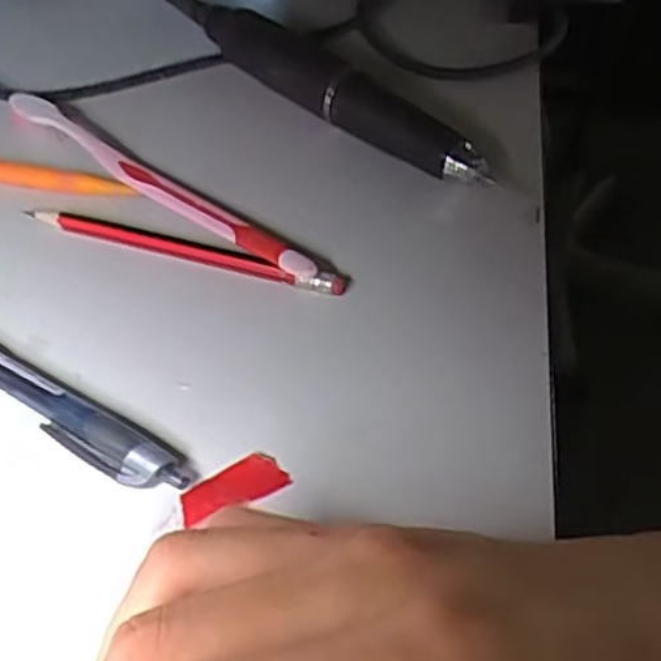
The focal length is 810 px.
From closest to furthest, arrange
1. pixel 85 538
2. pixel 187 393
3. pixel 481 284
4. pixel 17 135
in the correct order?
1. pixel 85 538
2. pixel 187 393
3. pixel 481 284
4. pixel 17 135

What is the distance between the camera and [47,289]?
307 millimetres

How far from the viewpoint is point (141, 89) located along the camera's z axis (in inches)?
15.43

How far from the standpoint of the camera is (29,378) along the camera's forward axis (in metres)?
0.269

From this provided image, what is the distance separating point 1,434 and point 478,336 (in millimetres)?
164

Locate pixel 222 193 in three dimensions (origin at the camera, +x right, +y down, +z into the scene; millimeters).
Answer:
(-45, -57, 346)

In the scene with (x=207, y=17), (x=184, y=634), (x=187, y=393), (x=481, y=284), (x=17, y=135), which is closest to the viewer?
(x=184, y=634)

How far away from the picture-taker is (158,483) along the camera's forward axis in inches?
9.79

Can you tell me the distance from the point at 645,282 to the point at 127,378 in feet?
4.582

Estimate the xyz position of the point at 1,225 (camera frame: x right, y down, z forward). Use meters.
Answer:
(-0.130, -0.042, 0.331)

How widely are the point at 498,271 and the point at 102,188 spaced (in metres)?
0.164

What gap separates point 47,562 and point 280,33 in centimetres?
25.8

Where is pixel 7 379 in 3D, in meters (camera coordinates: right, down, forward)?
(-0.106, 0.016, 0.272)

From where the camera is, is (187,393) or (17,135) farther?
(17,135)

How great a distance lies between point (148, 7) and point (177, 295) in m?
0.205

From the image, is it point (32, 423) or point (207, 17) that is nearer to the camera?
point (32, 423)

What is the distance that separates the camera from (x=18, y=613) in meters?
0.231

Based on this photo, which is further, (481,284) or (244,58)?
(244,58)

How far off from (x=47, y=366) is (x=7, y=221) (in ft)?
0.256

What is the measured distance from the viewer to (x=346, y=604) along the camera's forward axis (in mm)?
151

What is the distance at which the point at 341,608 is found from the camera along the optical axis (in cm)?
15.1

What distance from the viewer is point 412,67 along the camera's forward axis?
0.405m

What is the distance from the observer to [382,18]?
0.433 m
